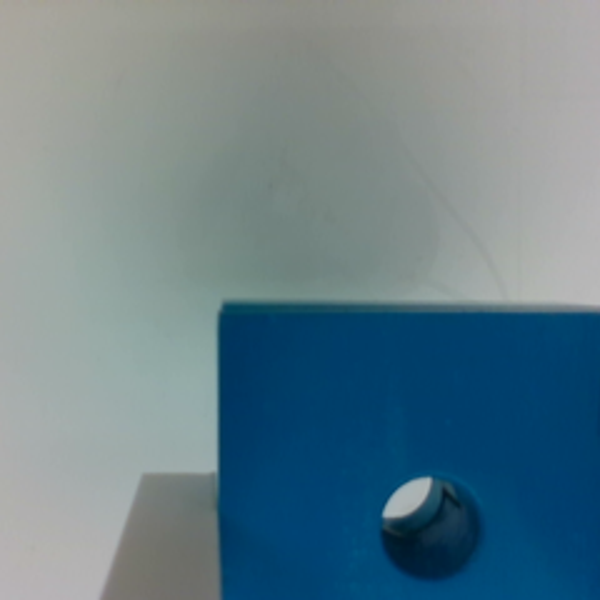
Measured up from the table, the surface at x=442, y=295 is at 0 mm.
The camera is 218 mm above the table.
